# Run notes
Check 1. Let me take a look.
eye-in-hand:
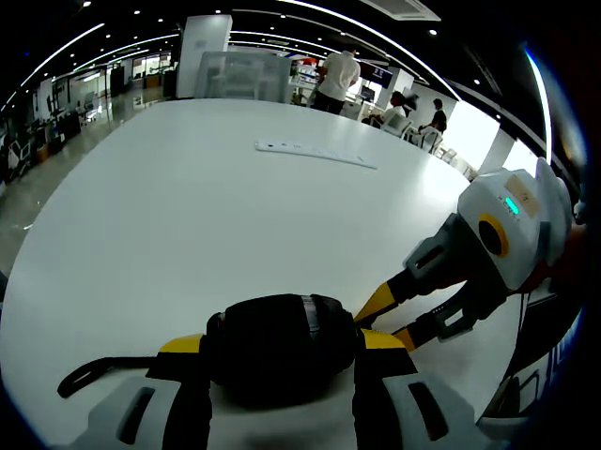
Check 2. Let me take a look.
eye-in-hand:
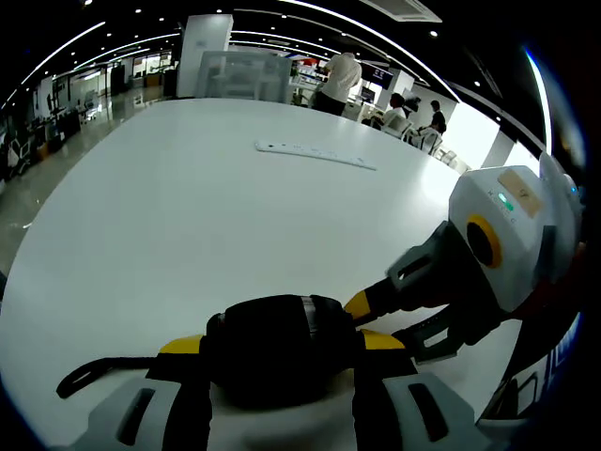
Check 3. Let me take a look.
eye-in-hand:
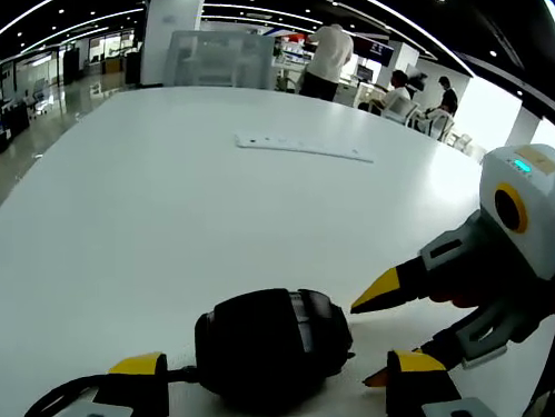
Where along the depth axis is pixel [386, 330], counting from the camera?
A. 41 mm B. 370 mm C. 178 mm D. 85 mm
C
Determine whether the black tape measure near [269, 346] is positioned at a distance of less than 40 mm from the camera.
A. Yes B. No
B
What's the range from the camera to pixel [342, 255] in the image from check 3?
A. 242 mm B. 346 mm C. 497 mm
A
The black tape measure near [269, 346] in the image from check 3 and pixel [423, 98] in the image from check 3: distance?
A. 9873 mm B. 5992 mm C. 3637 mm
B
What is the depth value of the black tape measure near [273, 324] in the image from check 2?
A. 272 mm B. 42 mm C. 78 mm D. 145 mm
C
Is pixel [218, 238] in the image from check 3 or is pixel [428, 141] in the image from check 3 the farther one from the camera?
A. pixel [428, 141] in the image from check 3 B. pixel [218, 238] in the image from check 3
A
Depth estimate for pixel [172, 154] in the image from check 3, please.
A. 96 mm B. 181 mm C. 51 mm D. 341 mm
D
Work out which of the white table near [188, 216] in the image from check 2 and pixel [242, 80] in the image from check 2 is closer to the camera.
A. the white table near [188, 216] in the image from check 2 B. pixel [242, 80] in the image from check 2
A
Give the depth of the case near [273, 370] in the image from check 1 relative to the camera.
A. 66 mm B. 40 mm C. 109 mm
A
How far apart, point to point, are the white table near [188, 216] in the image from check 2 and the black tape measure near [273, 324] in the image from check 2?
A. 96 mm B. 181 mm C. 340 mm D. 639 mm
B
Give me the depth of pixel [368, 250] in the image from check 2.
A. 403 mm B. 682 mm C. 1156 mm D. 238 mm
D
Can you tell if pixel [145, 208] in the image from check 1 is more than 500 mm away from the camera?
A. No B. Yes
A
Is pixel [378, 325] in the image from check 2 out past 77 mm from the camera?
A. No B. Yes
B
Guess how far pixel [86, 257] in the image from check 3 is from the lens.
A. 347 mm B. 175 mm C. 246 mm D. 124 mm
B
